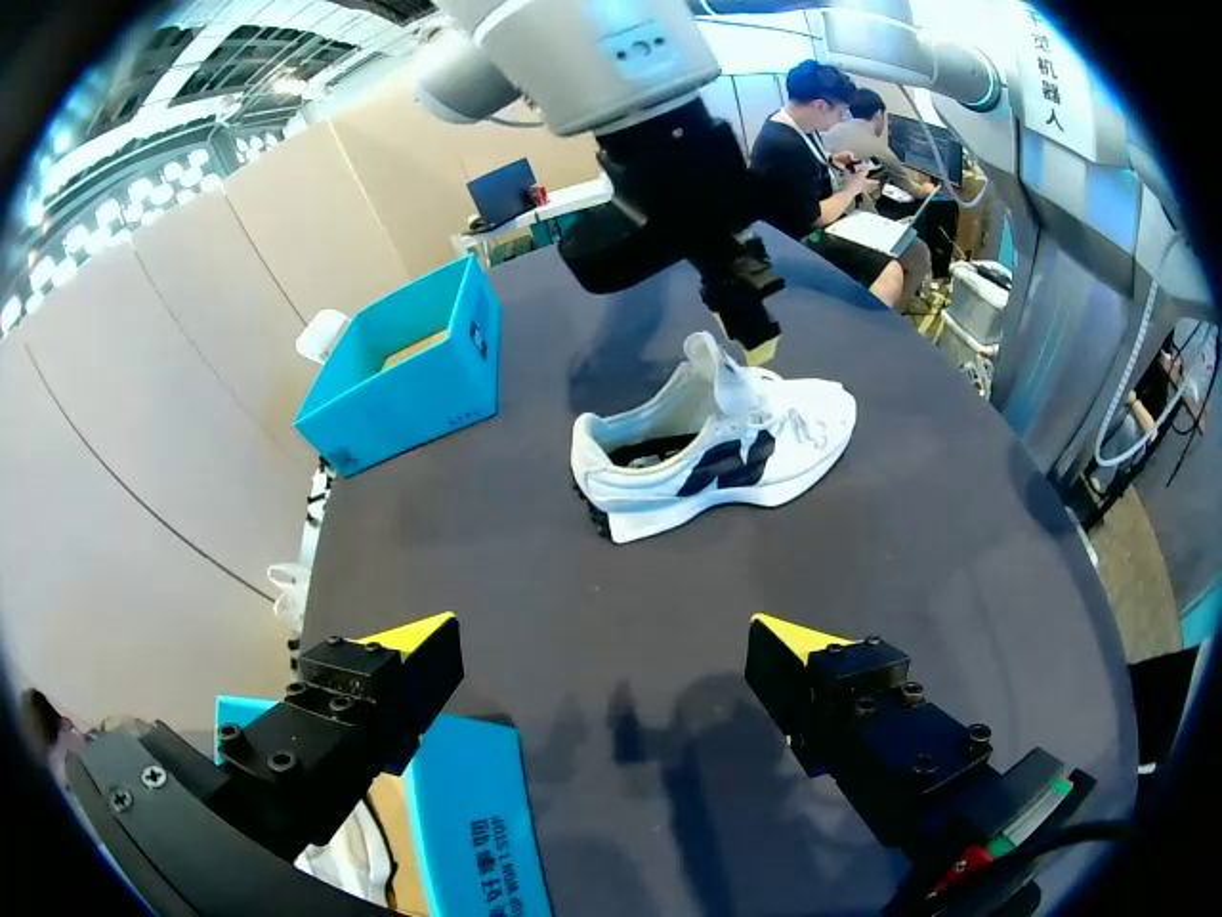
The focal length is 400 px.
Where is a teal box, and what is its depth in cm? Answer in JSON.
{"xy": [363, 415], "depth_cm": 49.9}
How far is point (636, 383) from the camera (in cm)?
52.3
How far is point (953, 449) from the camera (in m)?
0.329
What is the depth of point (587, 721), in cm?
28.7
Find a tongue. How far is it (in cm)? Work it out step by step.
Position in the image: (711, 362)
Edge pixels: (694, 332), (745, 411)
Size in the image = sqrt((745 - 694)**2 + (411 - 332)**2) = 94 px
True size ~ 7.6 cm
Distance from the camera = focal length * true size / size in the image = 400 * 7.6 / 94 = 32.3 cm
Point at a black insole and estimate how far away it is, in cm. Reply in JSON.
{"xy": [646, 453], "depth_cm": 38.6}
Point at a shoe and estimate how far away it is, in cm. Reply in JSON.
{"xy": [728, 434], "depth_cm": 31.8}
